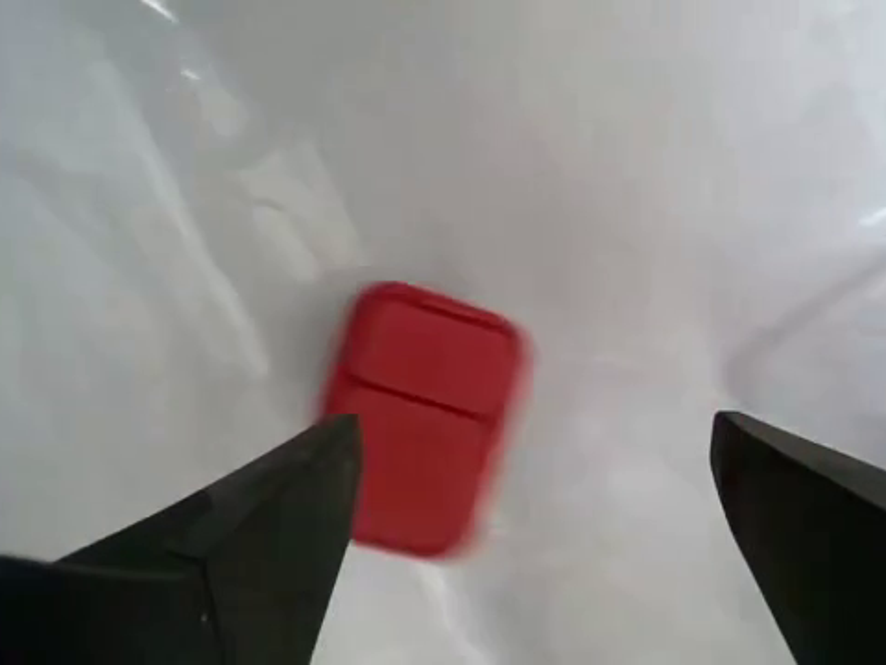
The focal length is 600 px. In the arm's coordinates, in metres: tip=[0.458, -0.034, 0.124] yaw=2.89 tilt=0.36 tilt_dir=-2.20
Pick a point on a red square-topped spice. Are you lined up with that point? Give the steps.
Red square-topped spice: pixel (421, 416)
Spot straight below the gripper: (503, 405)
Error right in the image ≈ -0.020 m
Error up in the image ≈ -0.002 m
Image right, in the arm's axes = (cos(yaw), sin(yaw)) = (cos(2.89), sin(2.89)) = (-0.969, 0.249)
Image up, in the arm's axes = (-sin(yaw), cos(yaw)) = (-0.249, -0.969)
Move = error right × image right + error up × image up = -0.020 × (-0.969, 0.249) + (-0.002) × (-0.249, -0.969) = (0.020, -0.003) m
Goal = tip + move = (0.458, -0.034) + (0.020, -0.003) = (0.478, -0.037) m
Distance to move = √(0.020² + (-0.003)²) = 0.02022 m
Lined up (within 0.02 m)? 0.02022 ≥ 0.02, so no
